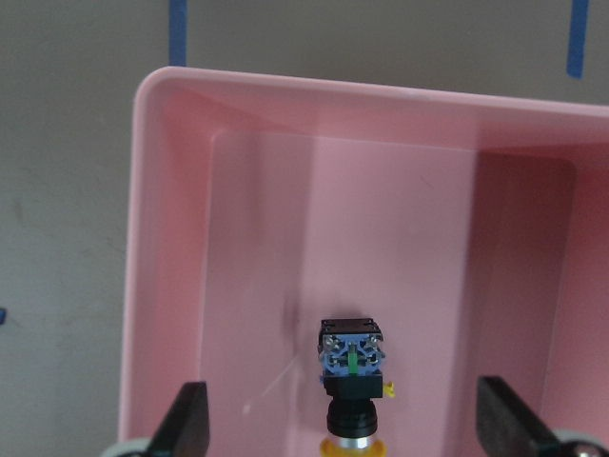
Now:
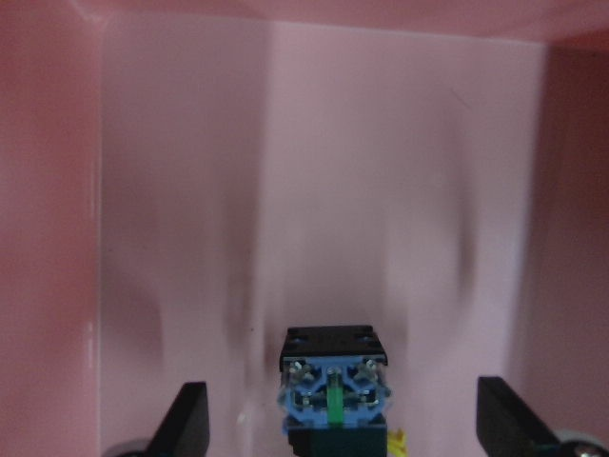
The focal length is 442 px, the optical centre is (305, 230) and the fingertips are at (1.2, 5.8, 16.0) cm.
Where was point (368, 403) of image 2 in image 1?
[372, 362]
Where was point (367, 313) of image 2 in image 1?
[369, 312]
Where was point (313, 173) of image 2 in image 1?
[338, 226]
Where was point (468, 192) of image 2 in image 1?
[431, 239]
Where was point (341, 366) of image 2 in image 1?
[356, 340]
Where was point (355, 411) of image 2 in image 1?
[364, 366]
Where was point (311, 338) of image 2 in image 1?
[337, 325]
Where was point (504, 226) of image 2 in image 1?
[453, 259]
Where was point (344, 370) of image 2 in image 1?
[358, 343]
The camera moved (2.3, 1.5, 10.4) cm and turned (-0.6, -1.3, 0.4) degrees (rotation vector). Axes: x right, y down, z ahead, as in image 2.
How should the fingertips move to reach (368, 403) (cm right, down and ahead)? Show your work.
Match in image 1: (372, 362)
Lens distortion: small
With the camera's turn undone = (372, 362) rotated by (0.6, 1.3, -0.4) degrees = (383, 357)
Disparity in y = 357 - 403 = -46 px
Pixels from centre = 357 - 230 = 127 px
Depth = (focal length * move down - pixels from centre * move ahead) / disparity = (442 * 1.5 - 127 * 10.4) / (-46) = (663 - 1320.8) / (-46) = -657.8 / (-46) = 14.3 cm
Right of the camera = (x - centre x) * depth / focal length = (368 - 305) * 14.3 / 442 = 2.0 cm
Down from the camera = (y - centre y) * depth / focal length = (403 - 230) * 14.3 / 442 = 5.6 cm
Offset = (right, down, depth) - fingertips = (2.0, 5.6, 14.3) - (1.2, 5.8, 16.0) = (0.8, -0.2, -1.7) cm
Between the fingers? yes
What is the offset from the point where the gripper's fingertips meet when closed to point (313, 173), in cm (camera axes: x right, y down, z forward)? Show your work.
Match in image 1: (338, 226)
Lens distortion: small
With the camera's turn undone = (338, 226) rotated by (0.6, 1.3, -0.4) degrees = (348, 221)
Disparity in y = 221 - 173 = 48 px
Pixels from centre = 221 - 230 = -9 px
Depth = (focal length * move down - pixels from centre * move ahead) / disparity = (442 * 1.5 - (-9) * 10.4) / 48 = (663 - (-93.6)) / 48 = 756.6 / 48 = 15.8 cm
Right of the camera = (x - centre x) * depth / focal length = (313 - 305) * 15.8 / 442 = 0.3 cm
Down from the camera = (y - centre y) * depth / focal length = (173 - 230) * 15.8 / 442 = -2.0 cm
Offset = (right, down, depth) - fingertips = (0.3, -2.0, 15.8) - (1.2, 5.8, 16.0) = (-0.9, -7.8, -0.2) cm
Between the fingers? no
